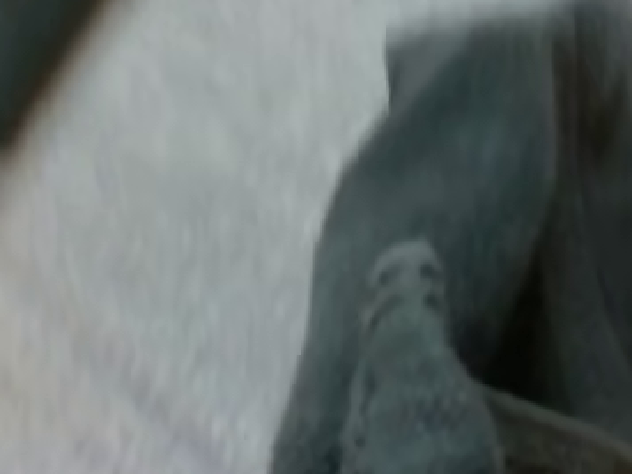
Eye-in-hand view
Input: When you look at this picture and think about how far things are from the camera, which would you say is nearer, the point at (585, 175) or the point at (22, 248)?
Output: It's the point at (585, 175).
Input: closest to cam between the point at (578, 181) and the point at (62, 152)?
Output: Pretty sure it's the point at (578, 181).
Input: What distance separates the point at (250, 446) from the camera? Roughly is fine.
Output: Around 0.37 m.
